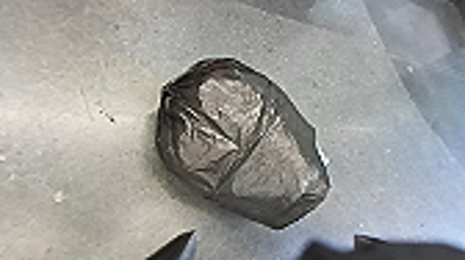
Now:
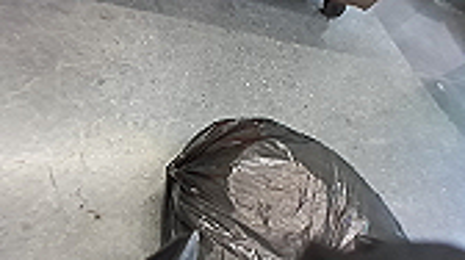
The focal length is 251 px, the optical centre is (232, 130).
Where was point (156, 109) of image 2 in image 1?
[157, 53]
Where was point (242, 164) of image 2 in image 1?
[210, 81]
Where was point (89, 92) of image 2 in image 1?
[108, 34]
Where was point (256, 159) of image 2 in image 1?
[220, 78]
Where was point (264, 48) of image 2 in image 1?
[250, 16]
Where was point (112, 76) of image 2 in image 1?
[125, 23]
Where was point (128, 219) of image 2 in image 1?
[133, 125]
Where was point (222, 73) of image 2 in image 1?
[212, 32]
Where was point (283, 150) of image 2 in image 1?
[238, 75]
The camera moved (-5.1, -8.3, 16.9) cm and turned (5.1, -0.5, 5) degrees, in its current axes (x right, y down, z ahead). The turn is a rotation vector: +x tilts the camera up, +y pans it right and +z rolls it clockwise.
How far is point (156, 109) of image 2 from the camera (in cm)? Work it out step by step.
Same point in image 1: (157, 53)
Lens distortion: small
With the camera's turn undone = (157, 53) rotated by (-5.1, 0.5, -5) degrees = (156, 83)
Parallax in y = 83 - 109 = -26 px
Pixels from centre = 83 - 130 = -47 px
Depth = (focal length * move down - pixels from centre * move ahead) / parallax = (251 * (-8.3) - (-47) * 16.9) / (-26) = (-2083.3 - (-794.3)) / (-26) = -1289 / (-26) = 49.6 cm
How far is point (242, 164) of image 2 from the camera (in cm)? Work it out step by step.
Same point in image 1: (210, 81)
Lens distortion: small
With the camera's turn undone = (210, 81) rotated by (-5.1, 0.5, -5) degrees = (209, 106)
Parallax in y = 106 - 164 = -58 px
Pixels from centre = 106 - 130 = -24 px
Depth = (focal length * move down - pixels from centre * move ahead) / parallax = (251 * (-8.3) - (-24) * 16.9) / (-58) = (-2083.3 - (-405.6)) / (-58) = -1677.7 / (-58) = 28.9 cm
